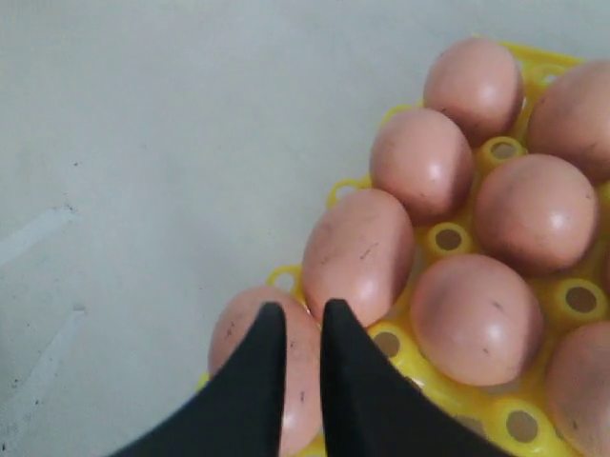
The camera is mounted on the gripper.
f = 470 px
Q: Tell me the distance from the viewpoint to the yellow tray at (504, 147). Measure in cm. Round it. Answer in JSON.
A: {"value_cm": 20}
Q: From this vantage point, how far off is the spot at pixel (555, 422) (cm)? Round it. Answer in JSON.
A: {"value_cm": 15}
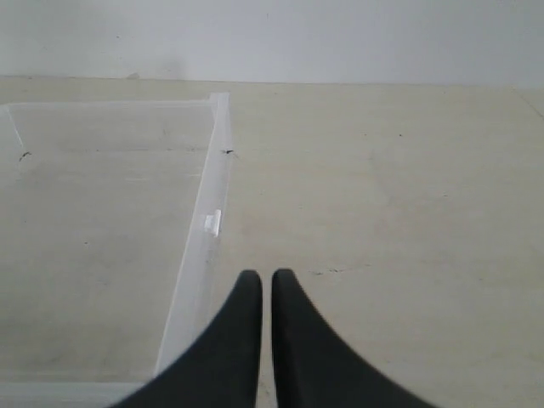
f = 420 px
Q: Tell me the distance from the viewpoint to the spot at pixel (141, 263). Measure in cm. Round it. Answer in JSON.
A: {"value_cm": 34}
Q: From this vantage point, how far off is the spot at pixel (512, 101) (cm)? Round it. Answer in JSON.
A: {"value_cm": 62}
